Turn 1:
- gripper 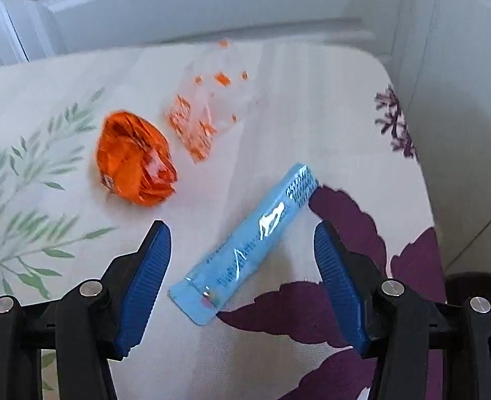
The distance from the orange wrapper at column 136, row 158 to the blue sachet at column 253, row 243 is 7.0cm.
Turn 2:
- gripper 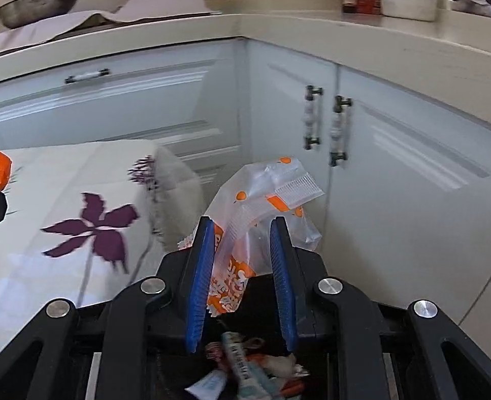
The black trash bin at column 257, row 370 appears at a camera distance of 43.9cm.
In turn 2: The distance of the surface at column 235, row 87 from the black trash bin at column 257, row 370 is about 68.0cm.
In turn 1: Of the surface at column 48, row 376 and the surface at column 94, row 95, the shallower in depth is the surface at column 48, row 376.
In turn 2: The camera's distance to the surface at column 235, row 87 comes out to 80.8cm.
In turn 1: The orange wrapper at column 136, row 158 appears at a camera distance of 14.7cm.
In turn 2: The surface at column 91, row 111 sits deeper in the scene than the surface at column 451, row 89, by 46.7cm.
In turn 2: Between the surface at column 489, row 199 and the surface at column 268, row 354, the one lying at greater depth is the surface at column 268, row 354.
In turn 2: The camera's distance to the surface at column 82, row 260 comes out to 27.1cm.
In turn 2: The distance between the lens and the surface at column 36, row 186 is 38.2cm.
